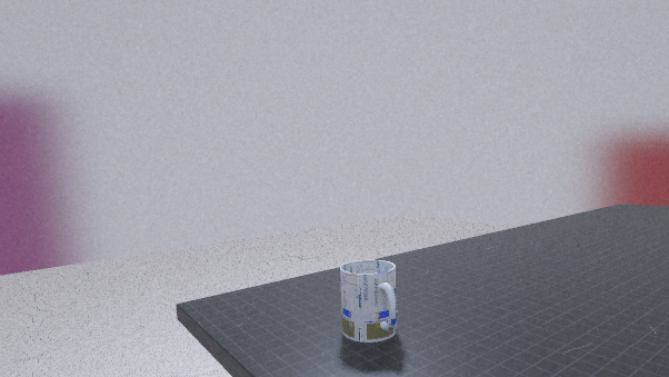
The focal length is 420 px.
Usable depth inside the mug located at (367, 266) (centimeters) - 8.9 centimetres
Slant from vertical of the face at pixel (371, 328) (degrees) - 0°
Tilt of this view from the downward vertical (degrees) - 86°
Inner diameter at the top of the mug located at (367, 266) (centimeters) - 7.0 centimetres
